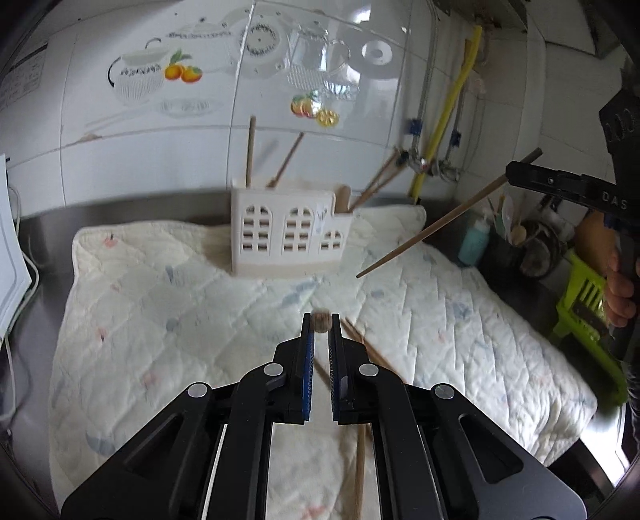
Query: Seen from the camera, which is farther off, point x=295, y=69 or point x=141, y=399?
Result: It would be point x=295, y=69.
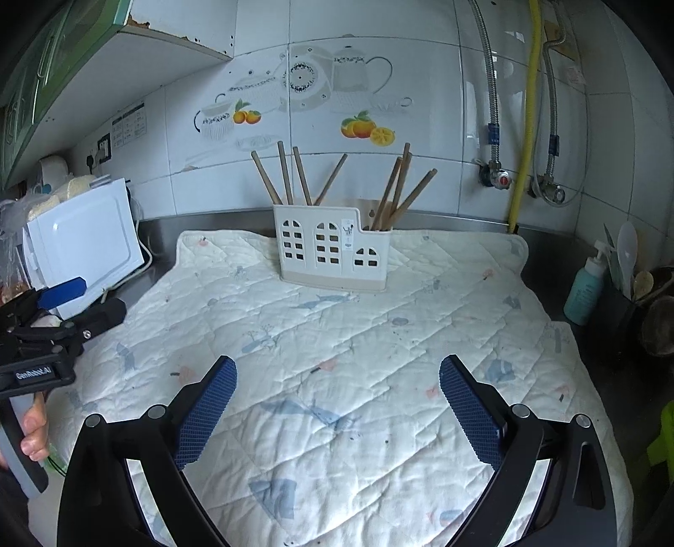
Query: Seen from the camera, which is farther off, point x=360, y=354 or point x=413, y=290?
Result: It would be point x=413, y=290.
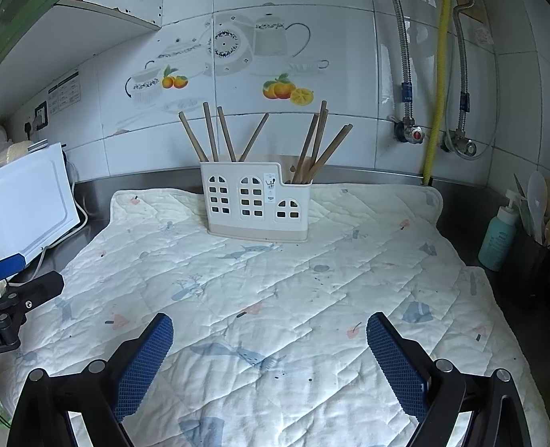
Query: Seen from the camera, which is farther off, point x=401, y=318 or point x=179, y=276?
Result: It would be point x=179, y=276.
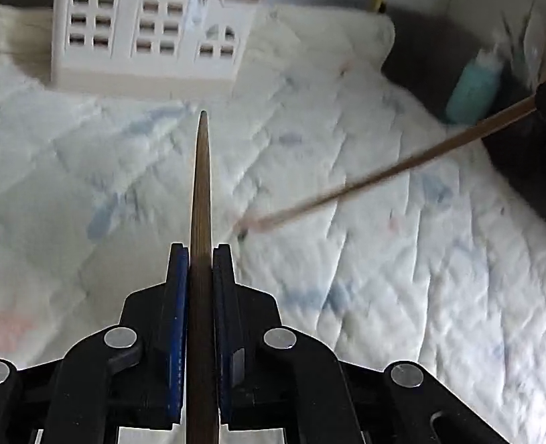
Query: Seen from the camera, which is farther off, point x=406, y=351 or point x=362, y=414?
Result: It would be point x=406, y=351.
